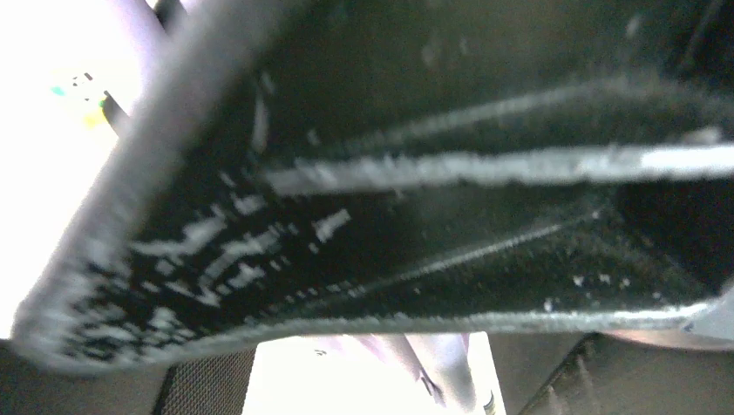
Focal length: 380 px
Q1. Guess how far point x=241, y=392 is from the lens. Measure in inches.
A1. 3.7 inches.

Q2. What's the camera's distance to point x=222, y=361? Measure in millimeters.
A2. 82 millimeters.

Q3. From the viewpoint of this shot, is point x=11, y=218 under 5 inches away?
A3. No.

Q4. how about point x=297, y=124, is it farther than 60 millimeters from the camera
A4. No.

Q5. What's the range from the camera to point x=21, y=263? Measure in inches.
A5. 10.6 inches.

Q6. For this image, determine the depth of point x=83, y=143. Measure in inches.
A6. 12.8 inches.

